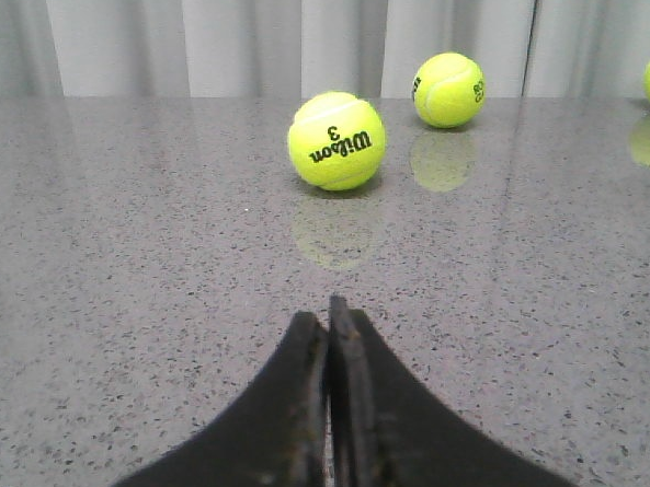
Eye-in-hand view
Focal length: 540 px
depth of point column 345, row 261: 30 centimetres
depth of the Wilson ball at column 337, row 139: 35 centimetres
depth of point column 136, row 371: 23 centimetres
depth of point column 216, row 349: 24 centimetres
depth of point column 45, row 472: 18 centimetres
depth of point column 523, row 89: 63 centimetres
